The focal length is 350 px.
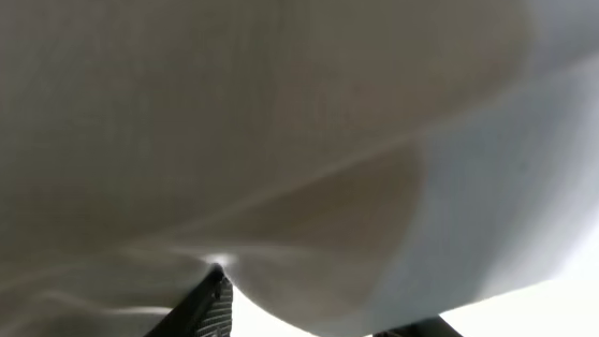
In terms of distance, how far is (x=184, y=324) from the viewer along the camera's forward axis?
0.065 meters

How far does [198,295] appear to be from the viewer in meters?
0.076

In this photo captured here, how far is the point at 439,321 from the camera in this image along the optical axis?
0.066 meters

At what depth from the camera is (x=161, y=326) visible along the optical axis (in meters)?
0.064

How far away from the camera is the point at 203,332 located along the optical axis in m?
0.070

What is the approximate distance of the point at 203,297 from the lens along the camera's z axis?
7.5cm
